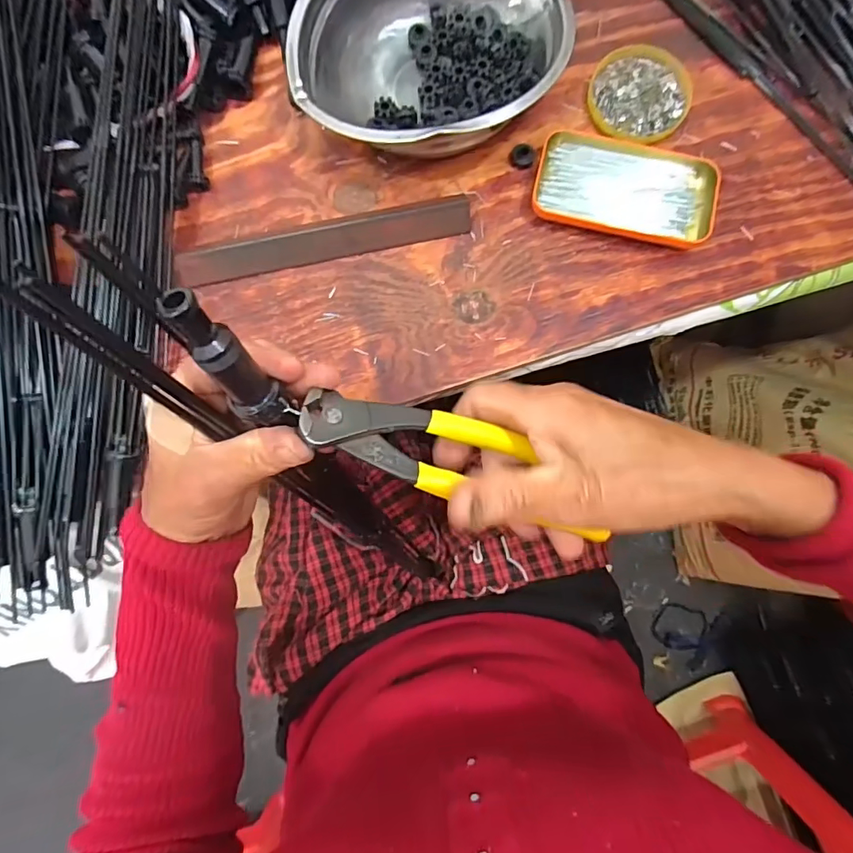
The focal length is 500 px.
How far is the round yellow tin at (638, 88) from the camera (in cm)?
42.9
